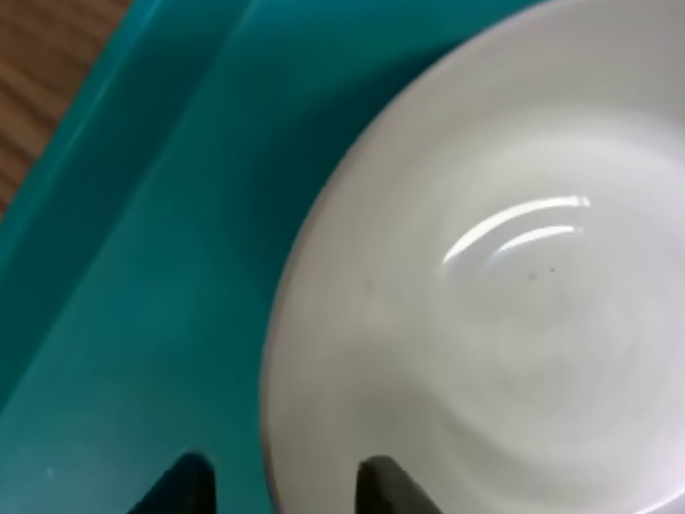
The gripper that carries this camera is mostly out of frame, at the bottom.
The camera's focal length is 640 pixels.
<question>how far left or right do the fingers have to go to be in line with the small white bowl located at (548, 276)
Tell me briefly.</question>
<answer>Should be 2 inches right.</answer>
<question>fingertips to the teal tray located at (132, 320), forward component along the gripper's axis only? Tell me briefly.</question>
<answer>Approx. 2 inches.</answer>
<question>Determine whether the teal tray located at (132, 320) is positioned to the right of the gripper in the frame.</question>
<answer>Nope.</answer>
